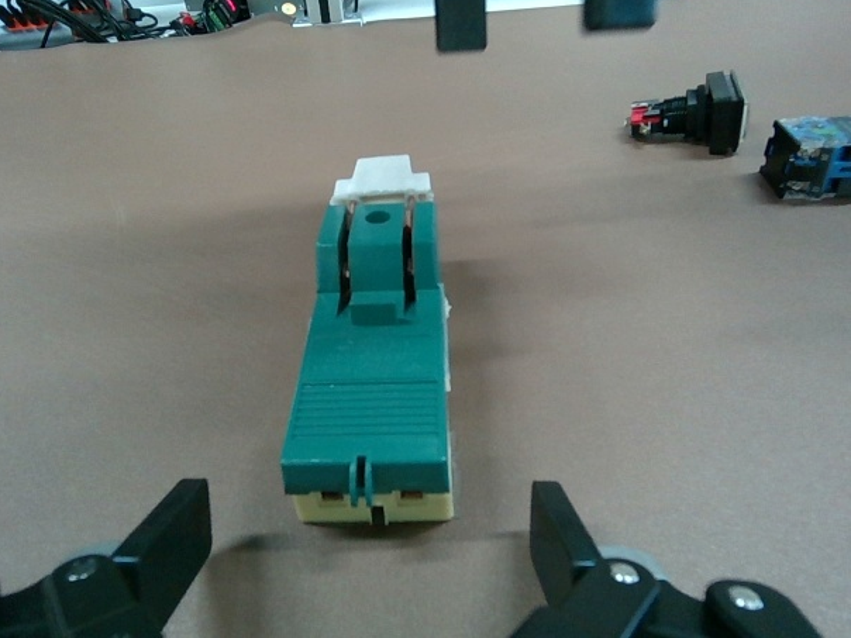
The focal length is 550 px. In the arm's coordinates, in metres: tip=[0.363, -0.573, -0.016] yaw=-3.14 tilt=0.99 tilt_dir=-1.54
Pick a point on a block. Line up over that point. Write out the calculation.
Block: at (372, 385)
Going straight down, the gripper lands at: (370, 512)
Offset right in the image ~ 0.004 m
Offset up in the image ~ 0.017 m
Image right, in the arm's axes = (cos(yaw), sin(yaw)) = (cos(-3.14), sin(-3.14)) = (-1.000, -0.002)
Image up, in the arm's axes = (-sin(yaw), cos(yaw)) = (0.002, -1.000)
Move = offset right * image right + offset up * image up = 0.004 * (-1.000, -0.002) + 0.017 * (0.002, -1.000) = (-0.004, -0.017) m
Goal = tip + move = (0.363, -0.573) + (-0.004, -0.017) = (0.359, -0.590) m
Distance to move = sqrt((-0.004)**2 + (-0.017)**2) = 0.017 m
Already lined up (within 0.02 m)? 0.017 < 0.02, so yes
